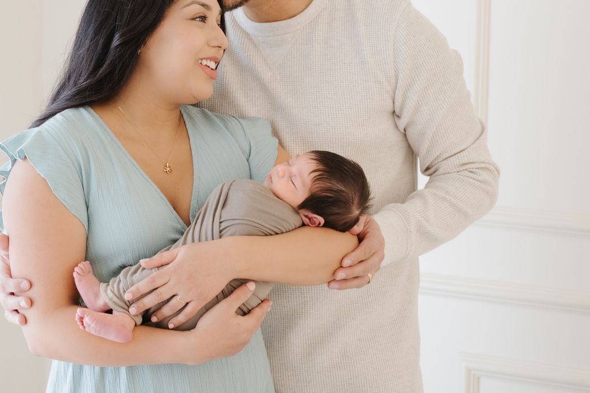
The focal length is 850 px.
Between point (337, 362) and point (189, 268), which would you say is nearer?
point (189, 268)

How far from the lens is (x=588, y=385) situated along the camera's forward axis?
225 cm

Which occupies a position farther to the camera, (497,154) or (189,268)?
(497,154)

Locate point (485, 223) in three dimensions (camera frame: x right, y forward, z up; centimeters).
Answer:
(48, 226, -7)

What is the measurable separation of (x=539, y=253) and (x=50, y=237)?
1394mm

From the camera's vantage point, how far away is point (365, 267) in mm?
1430

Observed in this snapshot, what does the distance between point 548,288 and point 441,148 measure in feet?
2.54

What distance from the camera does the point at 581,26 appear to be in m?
2.11

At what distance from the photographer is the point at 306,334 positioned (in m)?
1.61

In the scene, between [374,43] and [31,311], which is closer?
[31,311]

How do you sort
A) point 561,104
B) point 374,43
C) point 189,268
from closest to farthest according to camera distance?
1. point 189,268
2. point 374,43
3. point 561,104

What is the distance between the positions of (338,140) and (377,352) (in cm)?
40

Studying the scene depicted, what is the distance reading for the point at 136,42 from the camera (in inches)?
53.9

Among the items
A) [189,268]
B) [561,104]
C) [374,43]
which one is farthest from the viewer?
[561,104]

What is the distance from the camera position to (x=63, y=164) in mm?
1283

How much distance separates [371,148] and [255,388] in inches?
19.8

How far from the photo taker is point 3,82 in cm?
244

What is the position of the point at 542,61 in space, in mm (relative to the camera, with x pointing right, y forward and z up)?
(604, 2160, 334)

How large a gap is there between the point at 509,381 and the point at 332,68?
111cm

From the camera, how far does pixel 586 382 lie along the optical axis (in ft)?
7.36

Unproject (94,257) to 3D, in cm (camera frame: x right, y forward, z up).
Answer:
(-32, 134, -10)

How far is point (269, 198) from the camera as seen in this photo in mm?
1381

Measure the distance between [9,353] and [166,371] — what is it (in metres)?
1.41
